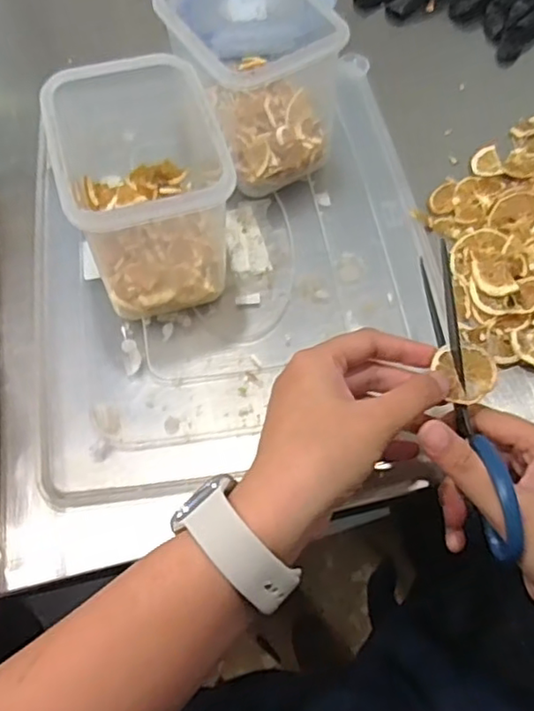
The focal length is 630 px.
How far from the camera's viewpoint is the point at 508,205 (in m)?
0.468

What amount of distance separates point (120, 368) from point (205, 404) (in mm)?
63

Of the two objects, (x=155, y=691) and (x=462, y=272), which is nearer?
(x=155, y=691)

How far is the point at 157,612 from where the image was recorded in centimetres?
27.3

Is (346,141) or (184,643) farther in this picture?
(346,141)

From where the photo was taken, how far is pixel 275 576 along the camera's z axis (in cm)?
28.7

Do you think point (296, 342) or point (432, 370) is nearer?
point (432, 370)

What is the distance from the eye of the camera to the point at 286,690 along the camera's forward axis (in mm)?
489

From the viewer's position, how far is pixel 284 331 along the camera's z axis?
43.8cm

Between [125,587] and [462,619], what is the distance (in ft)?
1.017

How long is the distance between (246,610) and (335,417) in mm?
97

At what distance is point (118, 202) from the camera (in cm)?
43.1

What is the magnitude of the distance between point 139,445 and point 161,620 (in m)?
0.144

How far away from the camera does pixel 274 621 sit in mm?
968

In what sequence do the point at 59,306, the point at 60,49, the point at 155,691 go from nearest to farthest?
the point at 155,691, the point at 59,306, the point at 60,49

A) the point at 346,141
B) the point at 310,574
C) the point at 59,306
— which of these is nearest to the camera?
the point at 59,306

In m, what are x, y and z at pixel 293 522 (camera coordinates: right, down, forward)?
(0.012, 0.075, 0.288)

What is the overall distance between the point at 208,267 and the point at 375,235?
13.0 centimetres

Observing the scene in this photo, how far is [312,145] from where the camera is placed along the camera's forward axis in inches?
18.57

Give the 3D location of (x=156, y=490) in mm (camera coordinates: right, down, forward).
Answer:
(-68, 82, 389)

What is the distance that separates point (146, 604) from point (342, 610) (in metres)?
0.864

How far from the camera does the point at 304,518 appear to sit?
290mm

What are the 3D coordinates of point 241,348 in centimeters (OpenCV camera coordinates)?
(-1.8, -0.5, 43.3)
